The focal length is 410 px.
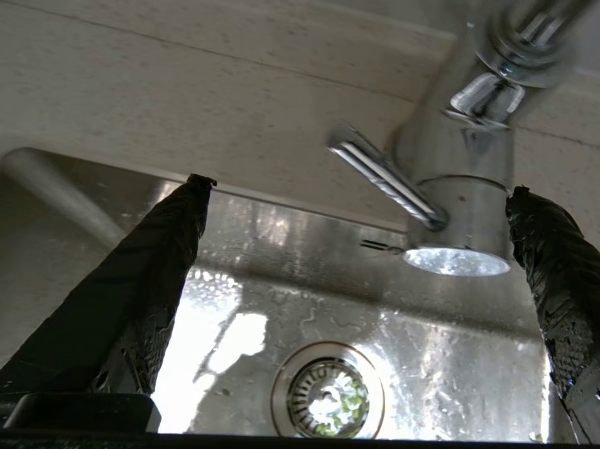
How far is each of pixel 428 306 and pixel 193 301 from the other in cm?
25.6

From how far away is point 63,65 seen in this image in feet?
0.881

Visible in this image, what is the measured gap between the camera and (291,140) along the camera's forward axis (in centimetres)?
27.2

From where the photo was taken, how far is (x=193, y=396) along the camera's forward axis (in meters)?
0.426

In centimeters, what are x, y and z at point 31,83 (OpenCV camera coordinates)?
(-16.6, -8.7, 26.2)

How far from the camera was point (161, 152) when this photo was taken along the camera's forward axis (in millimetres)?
260

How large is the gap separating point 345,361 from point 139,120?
1.049 feet

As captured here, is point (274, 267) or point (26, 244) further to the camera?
point (274, 267)

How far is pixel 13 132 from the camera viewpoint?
252 mm

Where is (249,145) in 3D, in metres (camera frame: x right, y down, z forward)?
(-0.032, -0.051, 0.267)

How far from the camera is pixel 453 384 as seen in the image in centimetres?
43.4

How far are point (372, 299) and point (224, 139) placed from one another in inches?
10.71

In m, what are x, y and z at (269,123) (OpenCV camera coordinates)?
(-0.020, -0.066, 0.276)

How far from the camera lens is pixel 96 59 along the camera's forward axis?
273 millimetres

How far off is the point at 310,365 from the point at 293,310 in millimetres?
61

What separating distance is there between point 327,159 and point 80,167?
0.154m

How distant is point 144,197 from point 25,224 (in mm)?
75

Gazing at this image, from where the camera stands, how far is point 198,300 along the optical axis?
0.459m

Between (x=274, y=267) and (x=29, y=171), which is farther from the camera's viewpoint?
(x=274, y=267)

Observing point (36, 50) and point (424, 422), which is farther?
point (424, 422)

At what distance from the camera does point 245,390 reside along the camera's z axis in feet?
1.407
